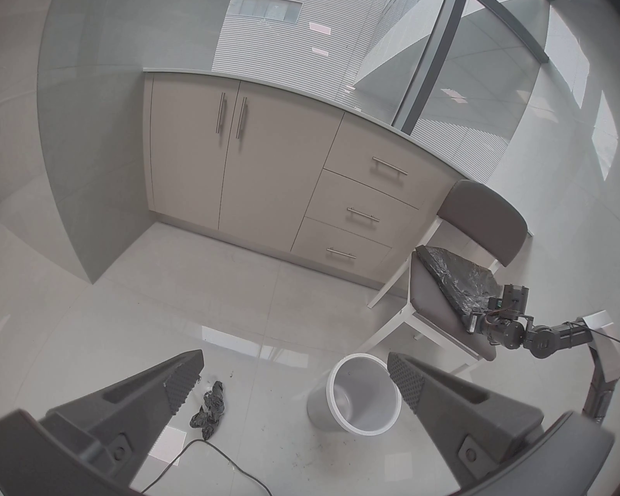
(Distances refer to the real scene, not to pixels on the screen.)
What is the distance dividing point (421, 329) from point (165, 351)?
2.773 ft

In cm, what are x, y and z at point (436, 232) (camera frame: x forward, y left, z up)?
(87.3, -60.4, 7.8)

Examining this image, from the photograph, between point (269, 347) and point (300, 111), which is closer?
point (300, 111)

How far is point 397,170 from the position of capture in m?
0.70

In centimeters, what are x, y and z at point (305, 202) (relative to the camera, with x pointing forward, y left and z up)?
(82.4, 1.8, 18.8)

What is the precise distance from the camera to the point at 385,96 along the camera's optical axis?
961mm

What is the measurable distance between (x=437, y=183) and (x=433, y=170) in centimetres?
6.3

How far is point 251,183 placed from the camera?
2.551ft

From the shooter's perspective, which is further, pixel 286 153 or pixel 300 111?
pixel 286 153

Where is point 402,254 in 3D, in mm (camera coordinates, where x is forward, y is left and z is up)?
(967, -465, -32)

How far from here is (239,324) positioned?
72.6 cm

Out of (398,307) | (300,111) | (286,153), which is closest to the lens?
(300,111)

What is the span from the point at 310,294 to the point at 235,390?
0.56m

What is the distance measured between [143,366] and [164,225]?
77.9 centimetres

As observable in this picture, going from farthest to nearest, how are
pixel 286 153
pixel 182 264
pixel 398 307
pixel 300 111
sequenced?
pixel 398 307, pixel 182 264, pixel 286 153, pixel 300 111

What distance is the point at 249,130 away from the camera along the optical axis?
0.65 metres

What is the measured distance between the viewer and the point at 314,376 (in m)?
0.67

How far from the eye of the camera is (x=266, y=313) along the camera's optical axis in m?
0.81

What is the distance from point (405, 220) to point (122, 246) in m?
1.32

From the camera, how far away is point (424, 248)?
707 millimetres

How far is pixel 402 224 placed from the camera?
861 millimetres

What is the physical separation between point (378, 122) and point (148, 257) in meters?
1.12

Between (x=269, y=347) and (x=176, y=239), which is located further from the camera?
(x=176, y=239)
